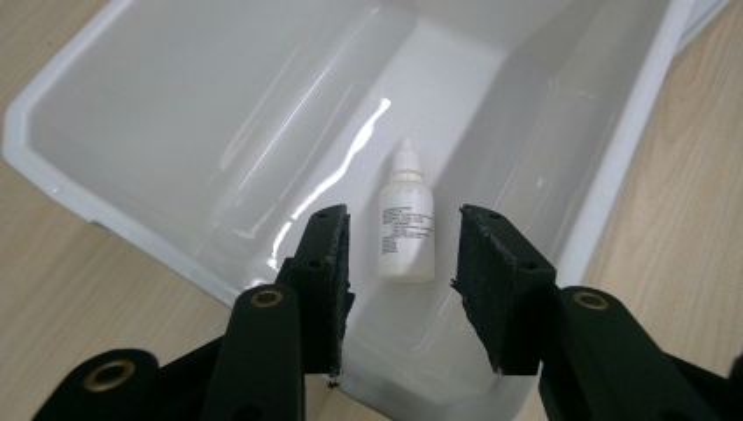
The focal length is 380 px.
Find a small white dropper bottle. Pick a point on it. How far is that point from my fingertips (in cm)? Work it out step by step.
Where the fingertips would meet: pixel (403, 236), depth ≈ 11.4 cm
Small white dropper bottle: pixel (405, 230), depth ≈ 21.4 cm
Forward = object depth - fingertip depth = 21.4 - 11.4 = 10.0 cm
Right of the fingertips ≈ 1.0 cm
Down from the fingertips ≈ 0.4 cm
Total distance = √(forward² + right² + down²) = √(10.0² + 1.0² + 0.4²) = 10.1 cm
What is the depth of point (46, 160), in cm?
12.0
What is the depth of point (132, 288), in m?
0.24
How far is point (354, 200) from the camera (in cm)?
24.6
